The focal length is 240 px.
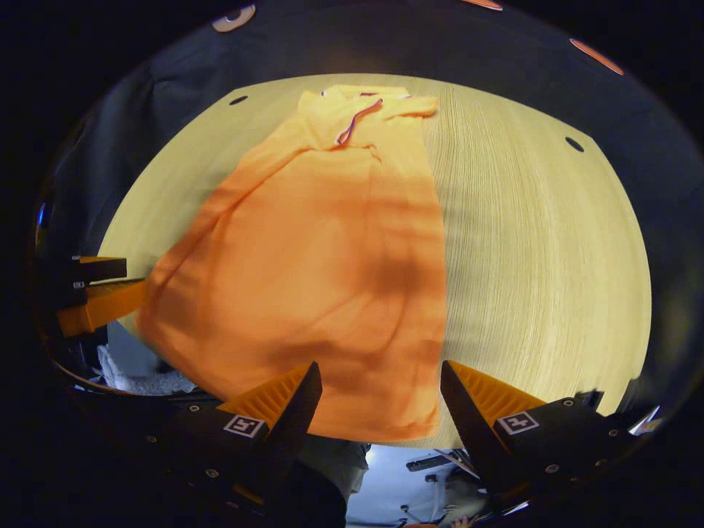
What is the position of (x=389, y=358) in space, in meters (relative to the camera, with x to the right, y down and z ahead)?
(0.029, 0.085, 0.172)

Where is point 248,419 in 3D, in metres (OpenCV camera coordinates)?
(-0.045, 0.071, 0.070)

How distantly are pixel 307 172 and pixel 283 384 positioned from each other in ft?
0.79

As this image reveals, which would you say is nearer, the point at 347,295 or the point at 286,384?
the point at 286,384

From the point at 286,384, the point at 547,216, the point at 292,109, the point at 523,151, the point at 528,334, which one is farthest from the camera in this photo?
the point at 292,109

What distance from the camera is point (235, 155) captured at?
11.88 inches

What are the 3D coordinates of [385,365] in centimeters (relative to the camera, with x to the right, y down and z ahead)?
(2.5, 9.2, 17.0)

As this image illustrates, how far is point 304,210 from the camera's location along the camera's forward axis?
9.14 inches

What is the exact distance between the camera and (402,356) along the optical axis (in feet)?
0.56

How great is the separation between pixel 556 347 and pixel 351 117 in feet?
1.40

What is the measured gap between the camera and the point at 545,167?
253mm

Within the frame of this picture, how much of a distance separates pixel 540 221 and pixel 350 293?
9.61 inches

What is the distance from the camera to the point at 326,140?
0.27 metres

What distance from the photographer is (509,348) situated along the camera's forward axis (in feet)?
0.55

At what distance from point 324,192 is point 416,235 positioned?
4.33 inches

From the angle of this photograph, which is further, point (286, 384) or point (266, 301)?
point (266, 301)

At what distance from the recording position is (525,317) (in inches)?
6.86

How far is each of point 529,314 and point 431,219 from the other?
0.480 feet

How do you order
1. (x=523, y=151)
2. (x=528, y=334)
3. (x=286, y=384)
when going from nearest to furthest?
1. (x=286, y=384)
2. (x=528, y=334)
3. (x=523, y=151)

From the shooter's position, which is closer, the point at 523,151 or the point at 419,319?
the point at 419,319

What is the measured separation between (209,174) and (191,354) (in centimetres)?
29.0

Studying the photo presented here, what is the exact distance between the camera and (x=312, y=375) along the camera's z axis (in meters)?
0.13

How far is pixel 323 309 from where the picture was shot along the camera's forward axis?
194mm
